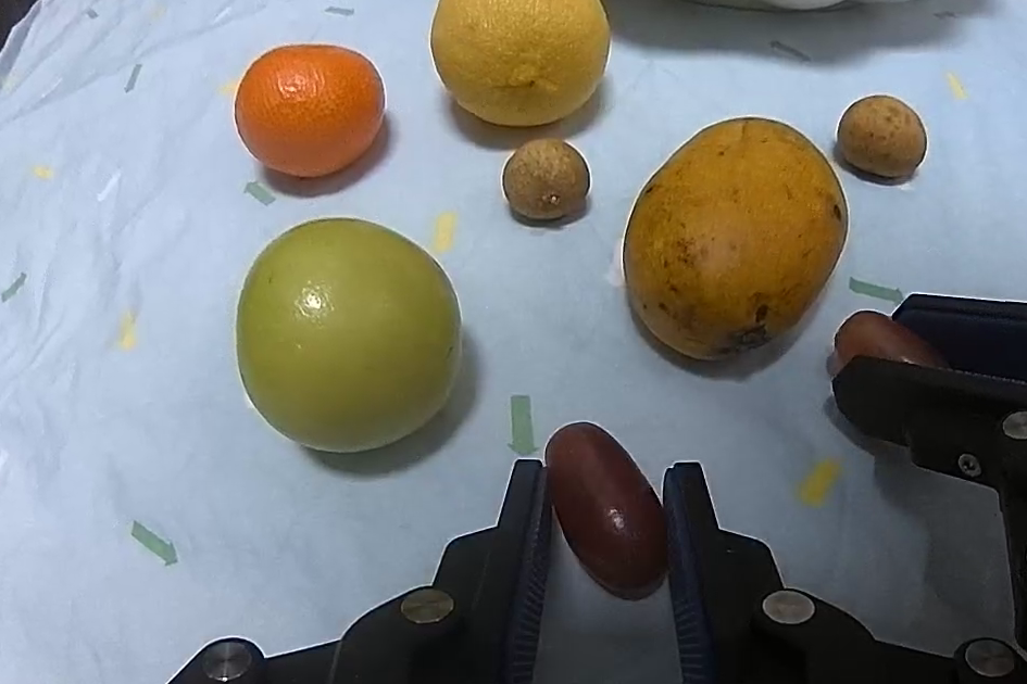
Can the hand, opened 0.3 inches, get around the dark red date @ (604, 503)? no
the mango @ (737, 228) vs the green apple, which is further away the mango
